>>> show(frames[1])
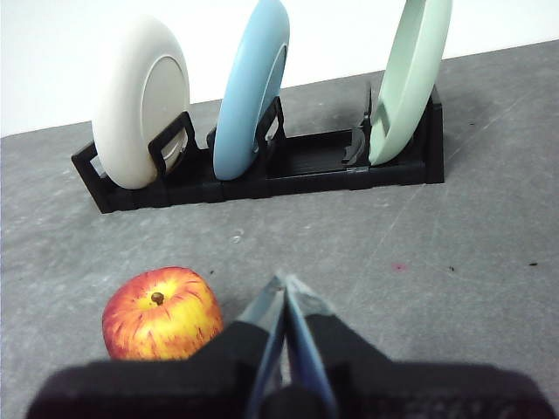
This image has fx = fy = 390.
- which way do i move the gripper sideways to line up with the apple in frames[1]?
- left
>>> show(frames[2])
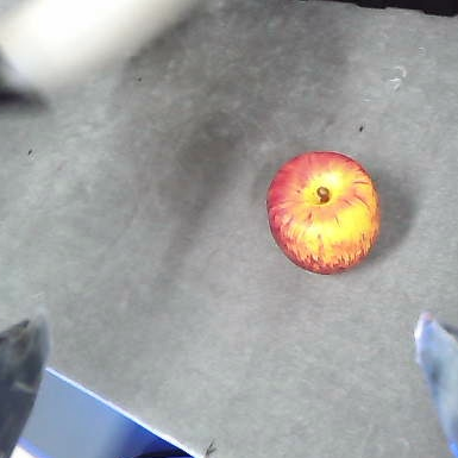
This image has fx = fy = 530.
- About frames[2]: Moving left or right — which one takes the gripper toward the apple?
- right
